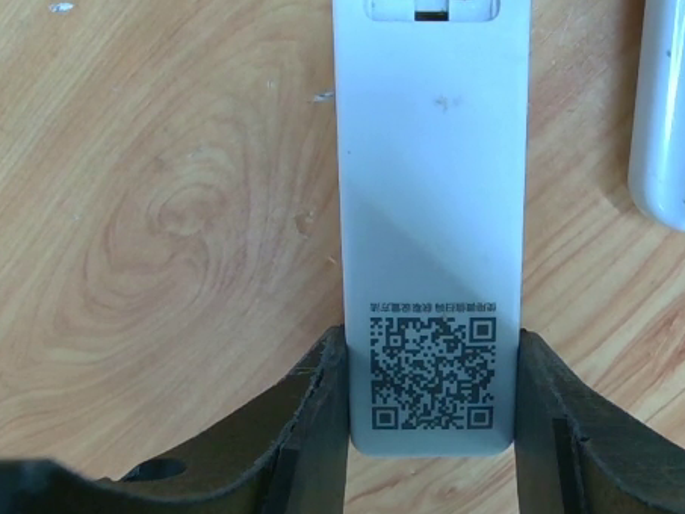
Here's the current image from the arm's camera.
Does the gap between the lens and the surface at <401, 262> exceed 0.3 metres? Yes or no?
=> No
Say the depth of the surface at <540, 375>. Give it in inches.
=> Somewhere near 4.4 inches.
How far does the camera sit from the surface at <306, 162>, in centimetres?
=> Approximately 14.4 centimetres.
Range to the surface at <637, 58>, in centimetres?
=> I'd estimate 13.1 centimetres.
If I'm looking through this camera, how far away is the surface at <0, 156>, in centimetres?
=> That's 15.1 centimetres.
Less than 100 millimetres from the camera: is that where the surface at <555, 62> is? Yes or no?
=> No
